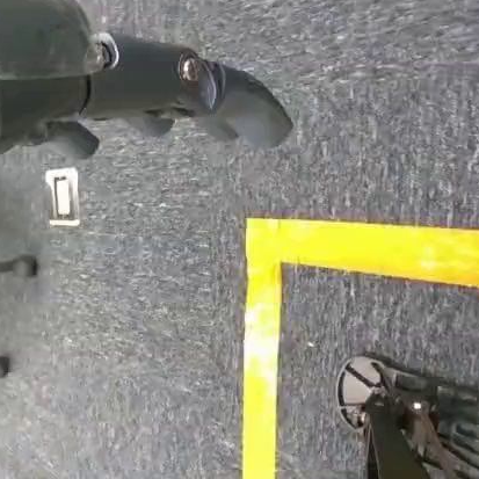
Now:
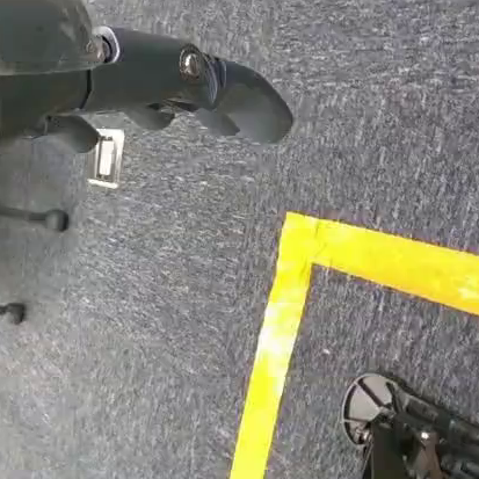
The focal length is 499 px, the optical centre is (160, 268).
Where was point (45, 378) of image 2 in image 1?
[41, 426]
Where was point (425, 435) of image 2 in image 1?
[417, 406]
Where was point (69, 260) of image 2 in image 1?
[44, 304]
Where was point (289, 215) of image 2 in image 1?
[249, 220]
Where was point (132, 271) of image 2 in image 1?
[109, 303]
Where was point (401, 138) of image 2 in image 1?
[339, 131]
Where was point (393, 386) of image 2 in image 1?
[379, 365]
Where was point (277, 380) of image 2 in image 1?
[269, 382]
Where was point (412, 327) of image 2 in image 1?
[385, 305]
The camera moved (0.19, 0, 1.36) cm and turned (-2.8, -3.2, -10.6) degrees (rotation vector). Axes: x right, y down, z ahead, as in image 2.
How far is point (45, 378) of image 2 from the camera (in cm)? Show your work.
Match in image 1: (41, 426)
Lens distortion: small
Corrected for the turn = (41, 426) rotated by (2.8, 3.2, 10.6) degrees = (47, 377)
Parallax in x = 47 - 45 = 2 px, too small to triangulate
Estimated depth: about 141.1 cm
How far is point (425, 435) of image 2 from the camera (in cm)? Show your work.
Match in image 1: (417, 406)
Lens distortion: small
Corrected for the turn = (417, 406) rotated by (2.8, 3.2, 10.6) degrees = (421, 432)
Parallax in x = 421 - 425 = -4 px, too small to triangulate
Estimated depth: about 55.4 cm
